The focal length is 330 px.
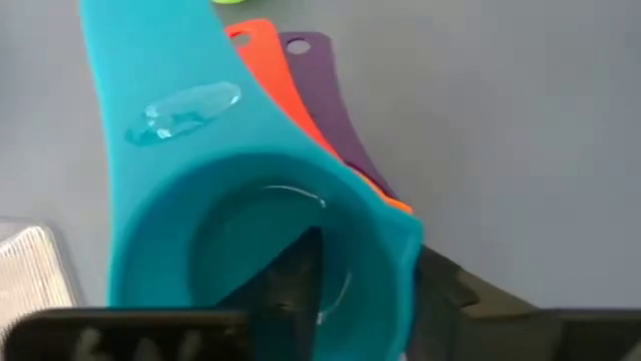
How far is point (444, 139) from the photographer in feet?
0.546

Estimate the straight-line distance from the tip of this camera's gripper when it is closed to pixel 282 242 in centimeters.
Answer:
2.4

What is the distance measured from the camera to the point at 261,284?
67 millimetres

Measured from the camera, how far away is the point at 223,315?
1.39 inches

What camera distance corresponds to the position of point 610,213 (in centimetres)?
15.1

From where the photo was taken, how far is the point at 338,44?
18.2 centimetres

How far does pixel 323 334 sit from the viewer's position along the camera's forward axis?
105 mm

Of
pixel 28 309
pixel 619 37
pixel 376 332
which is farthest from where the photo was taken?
pixel 28 309

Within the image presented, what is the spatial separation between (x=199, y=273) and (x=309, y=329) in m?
0.050

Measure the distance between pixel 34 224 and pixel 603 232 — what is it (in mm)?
324

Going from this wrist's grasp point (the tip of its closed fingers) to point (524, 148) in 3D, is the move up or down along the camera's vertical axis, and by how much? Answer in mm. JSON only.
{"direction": "up", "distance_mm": 36}

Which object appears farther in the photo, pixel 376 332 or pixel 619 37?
pixel 619 37

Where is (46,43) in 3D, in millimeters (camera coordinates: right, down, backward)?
(-192, -97, -222)

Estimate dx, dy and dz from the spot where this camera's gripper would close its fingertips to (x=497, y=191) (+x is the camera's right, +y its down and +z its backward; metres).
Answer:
(0.076, -0.015, -0.051)

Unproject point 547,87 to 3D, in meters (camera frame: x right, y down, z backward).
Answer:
(0.112, -0.048, -0.160)

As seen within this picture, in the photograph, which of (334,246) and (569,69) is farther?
(569,69)

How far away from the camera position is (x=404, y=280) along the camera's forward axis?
8.1 centimetres

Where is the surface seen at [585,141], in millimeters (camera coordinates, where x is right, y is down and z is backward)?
(127, -20, -155)

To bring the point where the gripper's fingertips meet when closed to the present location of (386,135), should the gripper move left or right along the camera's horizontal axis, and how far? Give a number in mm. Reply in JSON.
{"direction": "right", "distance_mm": 23}

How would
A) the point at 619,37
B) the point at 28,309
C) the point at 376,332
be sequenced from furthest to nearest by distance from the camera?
1. the point at 28,309
2. the point at 619,37
3. the point at 376,332

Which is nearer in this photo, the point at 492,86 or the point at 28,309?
the point at 492,86

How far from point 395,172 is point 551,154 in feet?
0.249

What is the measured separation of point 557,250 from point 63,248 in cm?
28.0

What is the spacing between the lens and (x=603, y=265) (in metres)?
0.150

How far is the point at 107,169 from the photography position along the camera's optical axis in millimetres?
203

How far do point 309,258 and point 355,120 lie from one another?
111 millimetres

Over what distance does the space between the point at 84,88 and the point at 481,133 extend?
24.5 centimetres
